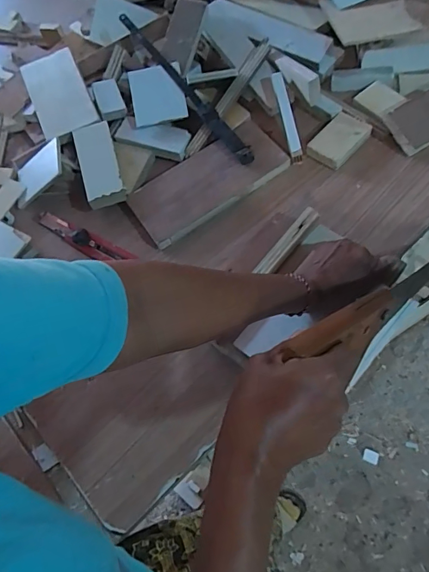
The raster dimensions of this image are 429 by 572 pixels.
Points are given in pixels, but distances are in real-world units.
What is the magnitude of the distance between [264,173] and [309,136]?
94 millimetres

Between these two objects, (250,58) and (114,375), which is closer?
(114,375)

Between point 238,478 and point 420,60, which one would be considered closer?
point 238,478

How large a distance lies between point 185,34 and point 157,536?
2.143 feet

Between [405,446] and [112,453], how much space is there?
0.926 metres

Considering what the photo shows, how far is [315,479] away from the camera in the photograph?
3.548 feet

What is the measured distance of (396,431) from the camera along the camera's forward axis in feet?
3.682

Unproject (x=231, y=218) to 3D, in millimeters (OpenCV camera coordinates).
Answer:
(24, -90, 566)

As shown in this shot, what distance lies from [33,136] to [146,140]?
193mm

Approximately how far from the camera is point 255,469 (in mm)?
246

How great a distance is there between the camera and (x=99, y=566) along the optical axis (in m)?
0.229

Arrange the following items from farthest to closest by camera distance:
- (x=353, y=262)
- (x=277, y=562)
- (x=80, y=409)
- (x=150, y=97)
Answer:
(x=277, y=562)
(x=150, y=97)
(x=80, y=409)
(x=353, y=262)

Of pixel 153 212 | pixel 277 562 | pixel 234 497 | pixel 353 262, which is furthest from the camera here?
pixel 277 562

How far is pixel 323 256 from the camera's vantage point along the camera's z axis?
44.9 centimetres

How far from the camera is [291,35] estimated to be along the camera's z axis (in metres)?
0.641

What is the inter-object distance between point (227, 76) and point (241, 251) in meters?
0.255

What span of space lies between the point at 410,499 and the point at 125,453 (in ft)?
2.968

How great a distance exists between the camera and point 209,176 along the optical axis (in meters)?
0.580

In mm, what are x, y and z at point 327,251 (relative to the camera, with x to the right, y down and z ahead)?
(122, -37, 452)

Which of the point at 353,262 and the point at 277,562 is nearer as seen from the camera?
the point at 353,262

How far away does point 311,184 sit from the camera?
1.863 ft

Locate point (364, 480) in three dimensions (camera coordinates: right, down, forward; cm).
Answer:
(38.7, 50.4, 107.6)

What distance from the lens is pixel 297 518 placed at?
3.402 ft
